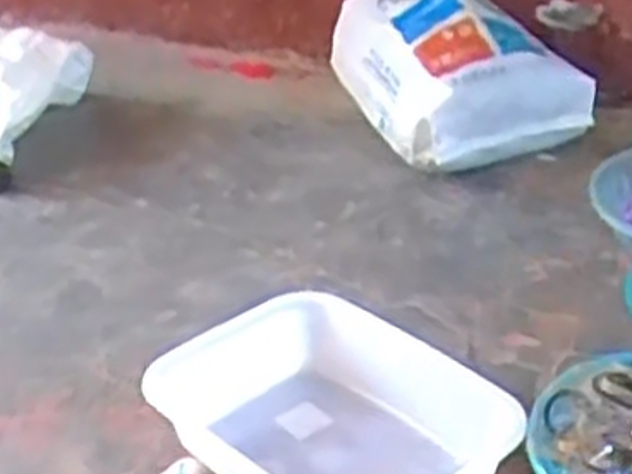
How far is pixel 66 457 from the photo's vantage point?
0.991 m

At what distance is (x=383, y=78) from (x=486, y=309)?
1.684 feet

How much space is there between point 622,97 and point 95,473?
1.071 metres

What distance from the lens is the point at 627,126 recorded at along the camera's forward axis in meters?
1.586

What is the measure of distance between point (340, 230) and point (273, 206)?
0.095m

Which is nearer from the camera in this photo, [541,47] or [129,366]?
[129,366]

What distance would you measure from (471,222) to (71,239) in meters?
0.485

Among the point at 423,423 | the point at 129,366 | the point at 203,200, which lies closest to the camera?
the point at 423,423

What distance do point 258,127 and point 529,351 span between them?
0.634 meters

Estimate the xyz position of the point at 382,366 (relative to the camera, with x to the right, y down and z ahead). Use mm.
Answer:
(62, 120, 1021)

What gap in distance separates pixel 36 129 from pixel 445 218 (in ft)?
1.874

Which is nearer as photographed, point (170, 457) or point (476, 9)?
point (170, 457)

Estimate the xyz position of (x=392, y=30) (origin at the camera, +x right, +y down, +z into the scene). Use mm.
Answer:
(111, -299, 1588)

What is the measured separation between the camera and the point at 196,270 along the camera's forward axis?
4.142 feet

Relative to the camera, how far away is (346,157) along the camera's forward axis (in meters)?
1.563

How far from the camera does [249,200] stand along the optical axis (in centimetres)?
141.1

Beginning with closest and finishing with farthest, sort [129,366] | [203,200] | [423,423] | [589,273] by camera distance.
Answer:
[423,423], [129,366], [589,273], [203,200]

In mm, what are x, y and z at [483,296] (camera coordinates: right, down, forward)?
(184, 65, 1201)

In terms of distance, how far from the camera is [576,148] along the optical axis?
4.958 feet

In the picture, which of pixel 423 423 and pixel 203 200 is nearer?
pixel 423 423

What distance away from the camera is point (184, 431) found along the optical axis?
961 millimetres

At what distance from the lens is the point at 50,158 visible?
149.3 cm

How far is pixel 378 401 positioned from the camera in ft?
3.366
